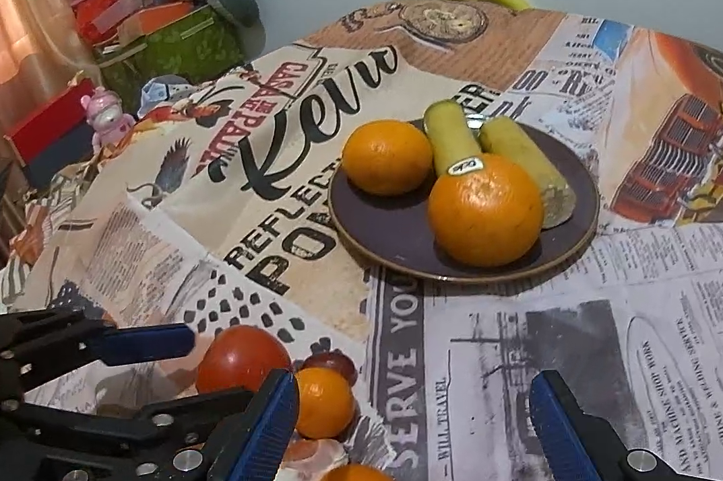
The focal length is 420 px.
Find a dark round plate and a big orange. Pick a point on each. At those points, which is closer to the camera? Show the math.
Dark round plate: pixel (388, 232), depth ≈ 27.6 cm
Big orange: pixel (485, 214), depth ≈ 21.5 cm
Depths: 21.5 < 27.6
Closer: big orange
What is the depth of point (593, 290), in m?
0.23
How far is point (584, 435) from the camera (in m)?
0.08
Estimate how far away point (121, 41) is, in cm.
104.0
